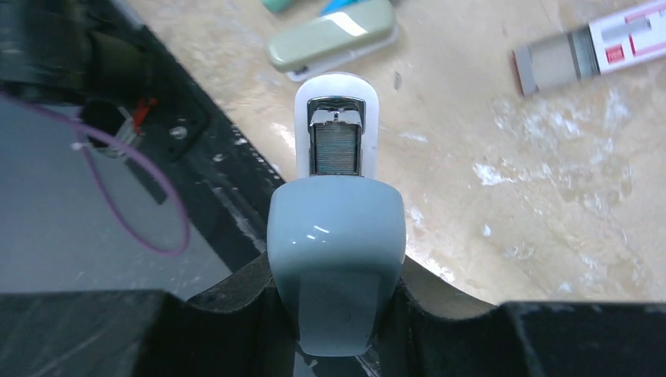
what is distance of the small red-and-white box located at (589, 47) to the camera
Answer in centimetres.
24.7 cm
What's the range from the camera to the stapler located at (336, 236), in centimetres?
6.2 cm
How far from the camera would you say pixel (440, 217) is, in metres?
0.300 m
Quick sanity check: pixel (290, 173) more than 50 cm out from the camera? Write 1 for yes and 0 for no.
0
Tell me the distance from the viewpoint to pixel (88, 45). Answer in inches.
10.6 in
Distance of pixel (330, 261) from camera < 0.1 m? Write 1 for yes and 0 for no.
1
